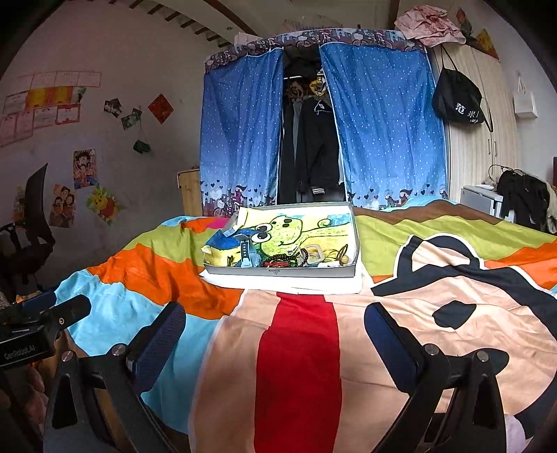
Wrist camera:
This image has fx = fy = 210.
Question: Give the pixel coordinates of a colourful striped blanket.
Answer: 453,296

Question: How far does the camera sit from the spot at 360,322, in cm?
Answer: Somewhere near 32.0 cm.

